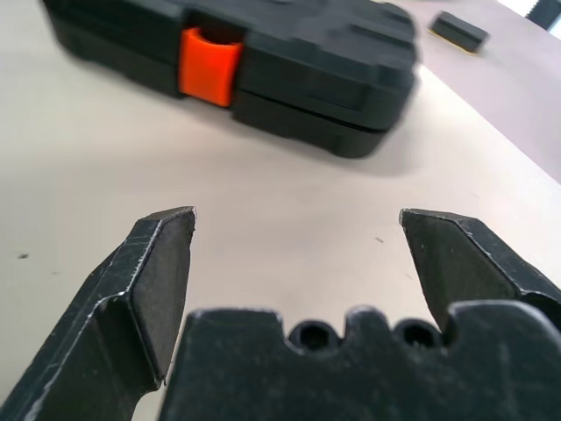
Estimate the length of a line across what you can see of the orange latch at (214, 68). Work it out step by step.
True span ≈ 3.4 cm
Edge pixels: (180, 61), (234, 72)
Apparent span = √((234 − 180)² + (72 − 61)²) = 55 px
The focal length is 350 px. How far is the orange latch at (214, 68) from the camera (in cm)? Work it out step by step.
Depth = focal length × true span ÷ apparent span = 350 × 3.4 ÷ 55 = 21.6 cm
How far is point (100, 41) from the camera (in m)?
0.213
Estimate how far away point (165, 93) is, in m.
0.235
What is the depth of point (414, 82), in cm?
21.2
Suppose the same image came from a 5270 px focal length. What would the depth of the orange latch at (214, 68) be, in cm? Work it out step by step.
Depth = focal length × true span ÷ apparent span = 5270 × 3.4 ÷ 55 = 325.8 cm
